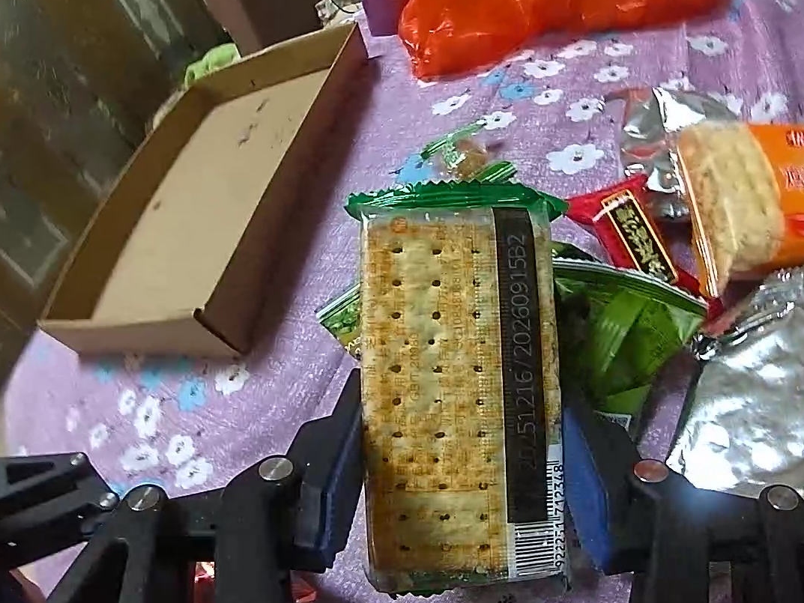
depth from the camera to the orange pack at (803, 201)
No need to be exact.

12 centimeters

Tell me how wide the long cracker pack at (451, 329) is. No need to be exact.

4 centimeters

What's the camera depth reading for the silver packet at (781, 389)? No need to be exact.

10 centimeters

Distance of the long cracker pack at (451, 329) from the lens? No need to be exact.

10 centimeters

